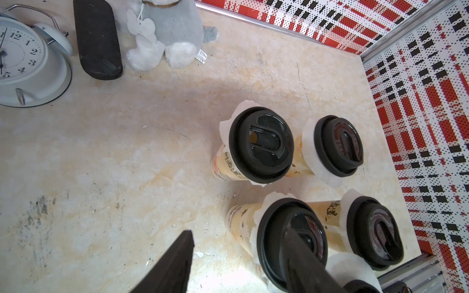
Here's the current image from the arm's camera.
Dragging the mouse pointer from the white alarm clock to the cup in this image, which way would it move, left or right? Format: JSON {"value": "right"}
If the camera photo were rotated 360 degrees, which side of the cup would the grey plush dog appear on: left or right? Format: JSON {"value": "left"}
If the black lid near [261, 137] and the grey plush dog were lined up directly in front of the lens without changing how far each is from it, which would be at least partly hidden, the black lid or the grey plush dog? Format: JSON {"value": "the grey plush dog"}
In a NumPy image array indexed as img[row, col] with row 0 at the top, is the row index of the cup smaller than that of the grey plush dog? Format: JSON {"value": "no"}
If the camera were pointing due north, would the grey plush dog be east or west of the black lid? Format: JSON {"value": "west"}
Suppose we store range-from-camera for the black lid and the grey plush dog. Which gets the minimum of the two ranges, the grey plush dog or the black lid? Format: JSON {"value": "the black lid"}
